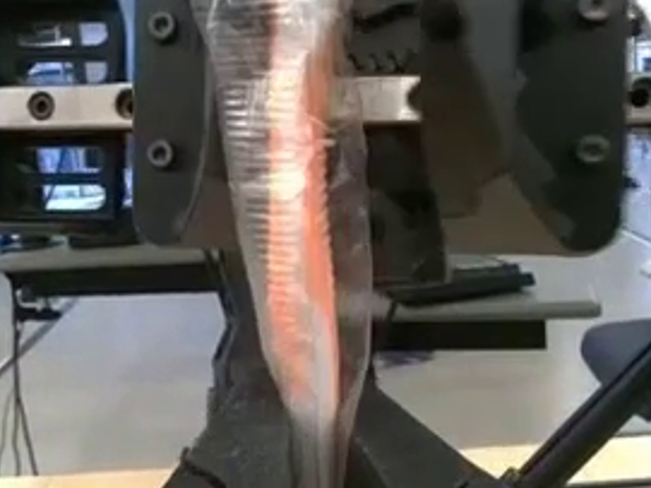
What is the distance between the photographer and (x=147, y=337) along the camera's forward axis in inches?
149.24

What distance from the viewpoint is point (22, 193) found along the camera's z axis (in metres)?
0.17

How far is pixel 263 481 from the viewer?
0.07m

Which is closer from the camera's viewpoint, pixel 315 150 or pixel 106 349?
pixel 315 150

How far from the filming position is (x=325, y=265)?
3.60 inches

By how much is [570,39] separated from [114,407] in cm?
303.0

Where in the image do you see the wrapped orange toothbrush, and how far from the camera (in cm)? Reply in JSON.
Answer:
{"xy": [289, 183], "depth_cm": 9.0}

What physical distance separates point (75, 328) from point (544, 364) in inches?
93.28

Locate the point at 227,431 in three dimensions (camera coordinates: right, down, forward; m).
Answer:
(-0.011, 0.020, 0.084)

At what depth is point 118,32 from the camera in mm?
173

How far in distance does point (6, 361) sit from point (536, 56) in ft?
12.91

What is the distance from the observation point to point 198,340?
3.69m

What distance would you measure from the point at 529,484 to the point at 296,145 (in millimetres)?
486

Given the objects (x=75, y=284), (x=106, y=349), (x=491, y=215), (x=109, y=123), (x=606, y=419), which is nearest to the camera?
(x=491, y=215)

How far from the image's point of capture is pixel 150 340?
147.52 inches

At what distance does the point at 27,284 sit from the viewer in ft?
3.46

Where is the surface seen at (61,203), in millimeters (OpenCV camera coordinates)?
(-61, -9, 175)

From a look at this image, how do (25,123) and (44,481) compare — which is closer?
(25,123)
